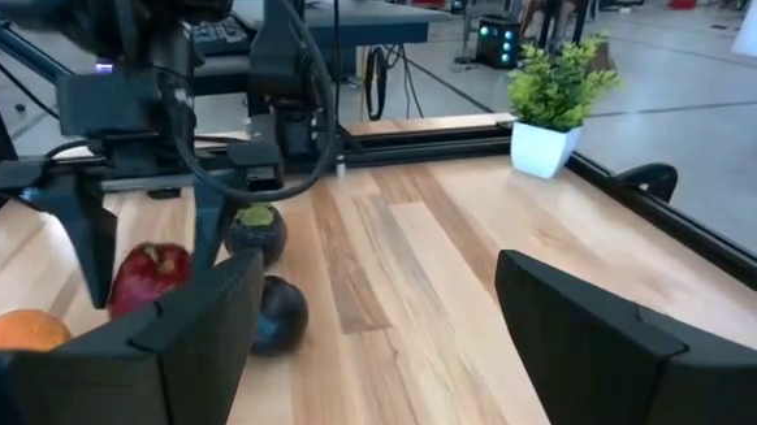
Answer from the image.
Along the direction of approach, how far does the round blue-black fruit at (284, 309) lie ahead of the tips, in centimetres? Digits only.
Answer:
15.0
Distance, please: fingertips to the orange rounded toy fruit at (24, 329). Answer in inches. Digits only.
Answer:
10.3
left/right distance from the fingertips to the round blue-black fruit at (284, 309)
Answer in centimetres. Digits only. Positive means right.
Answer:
-5.2
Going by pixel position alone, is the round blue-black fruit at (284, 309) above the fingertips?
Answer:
no
